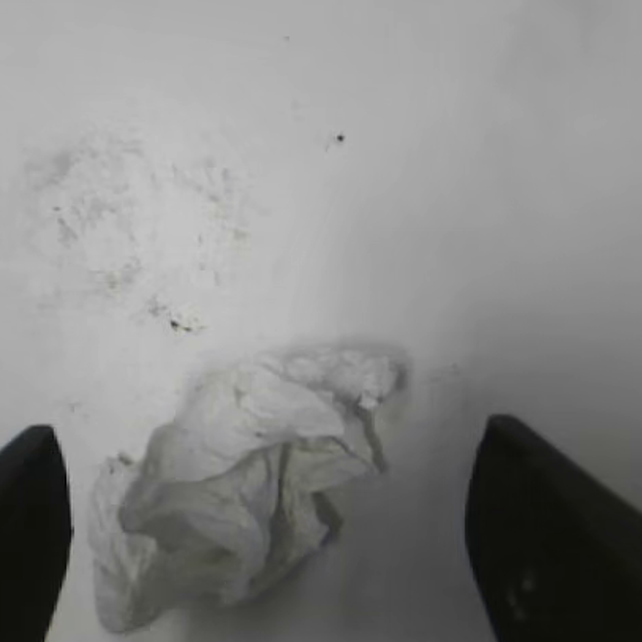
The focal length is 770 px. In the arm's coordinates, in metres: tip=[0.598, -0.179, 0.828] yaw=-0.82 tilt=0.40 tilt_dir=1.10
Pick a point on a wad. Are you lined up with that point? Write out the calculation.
Wad: at (237, 487)
Going straight down, the gripper lands at: (299, 432)
Offset right in the picture ≈ -0.012 m
Offset up in the picture ≈ -0.012 m
Picture right, in the arm's axes = (cos(yaw), sin(yaw)) = (cos(-0.82), sin(-0.82)) = (0.682, -0.731)
Picture up, in the arm's axes = (-sin(yaw), cos(yaw)) = (0.731, 0.682)
Move = offset right × picture right + offset up × picture up = -0.012 × (0.682, -0.731) + (-0.012) × (0.731, 0.682) = (-0.017, 0.001) m
Target = tip + move = (0.598, -0.179) + (-0.017, 0.001) = (0.581, -0.178) m
Distance to move = √((-0.017)² + 0.001²) = 0.017 m
Lined up (within 0.02 m)? 0.017 < 0.02, so yes
